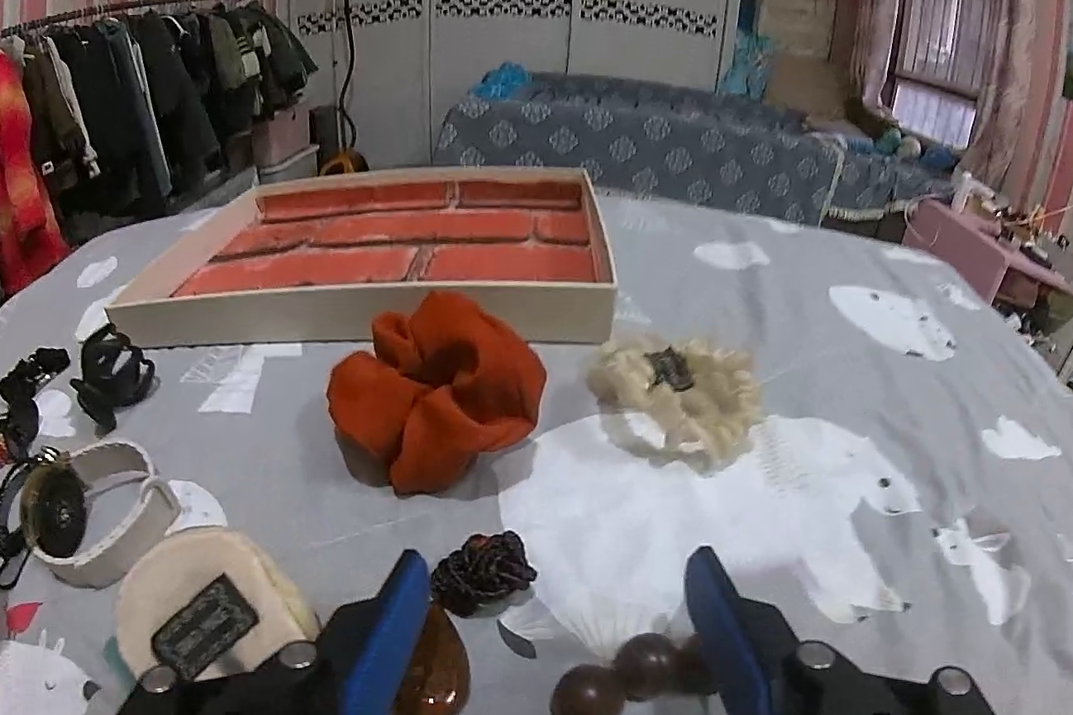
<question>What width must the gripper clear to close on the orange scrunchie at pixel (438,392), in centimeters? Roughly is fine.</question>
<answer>7 cm.</answer>
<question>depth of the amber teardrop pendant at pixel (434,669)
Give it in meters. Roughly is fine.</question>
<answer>0.13 m.</answer>
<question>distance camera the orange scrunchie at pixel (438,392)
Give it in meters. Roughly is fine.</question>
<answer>0.17 m.</answer>
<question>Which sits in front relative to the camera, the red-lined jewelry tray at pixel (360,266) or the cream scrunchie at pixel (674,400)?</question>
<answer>The cream scrunchie.</answer>
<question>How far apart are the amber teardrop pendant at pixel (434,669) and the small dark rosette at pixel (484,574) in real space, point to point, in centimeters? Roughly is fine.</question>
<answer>3 cm.</answer>
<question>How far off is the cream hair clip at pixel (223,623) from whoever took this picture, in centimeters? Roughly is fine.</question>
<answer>11 cm.</answer>
